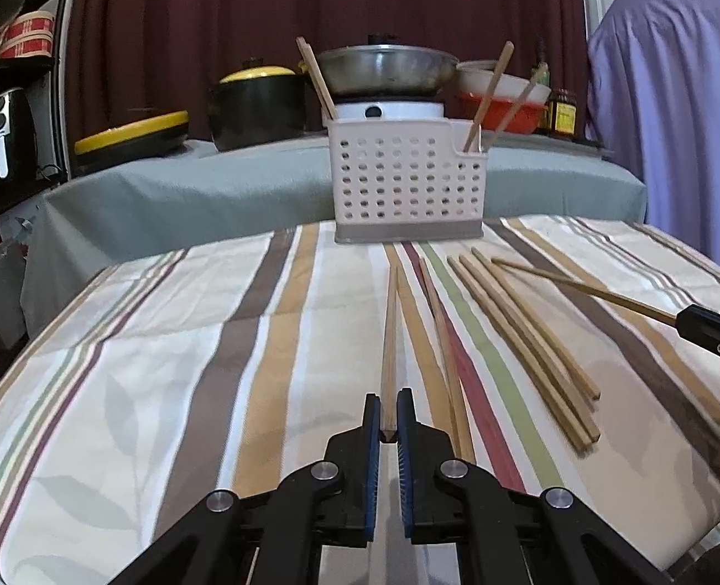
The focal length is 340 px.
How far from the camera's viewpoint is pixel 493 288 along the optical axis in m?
0.283

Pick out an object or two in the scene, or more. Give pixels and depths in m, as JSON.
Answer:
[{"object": "yellow lid", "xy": [256, 72], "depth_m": 0.549}, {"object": "steel wok", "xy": [389, 67], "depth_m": 0.494}, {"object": "white perforated utensil caddy", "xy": [408, 186], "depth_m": 0.369}, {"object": "grey-covered table", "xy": [189, 192], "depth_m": 0.506}]

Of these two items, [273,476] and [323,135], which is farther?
[323,135]

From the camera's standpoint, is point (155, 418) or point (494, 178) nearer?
point (155, 418)

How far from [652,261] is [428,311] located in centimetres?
35.7

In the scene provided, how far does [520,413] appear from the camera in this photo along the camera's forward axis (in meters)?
0.158

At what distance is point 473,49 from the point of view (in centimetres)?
83.8

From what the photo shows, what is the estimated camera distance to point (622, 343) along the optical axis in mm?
197

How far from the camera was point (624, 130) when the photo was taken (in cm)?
63.6

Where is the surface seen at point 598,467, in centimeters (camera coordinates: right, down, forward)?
(11.6, 8.4, 11.9)

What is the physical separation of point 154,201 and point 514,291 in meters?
0.579

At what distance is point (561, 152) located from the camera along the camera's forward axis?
0.586 meters

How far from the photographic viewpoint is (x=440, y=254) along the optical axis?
36.0cm

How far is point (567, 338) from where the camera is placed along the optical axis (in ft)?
0.694

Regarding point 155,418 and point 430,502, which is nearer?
point 430,502

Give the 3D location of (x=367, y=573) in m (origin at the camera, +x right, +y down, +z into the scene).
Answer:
(0.000, 0.105, 0.095)

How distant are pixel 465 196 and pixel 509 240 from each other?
0.265ft

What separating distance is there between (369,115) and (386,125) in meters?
0.237
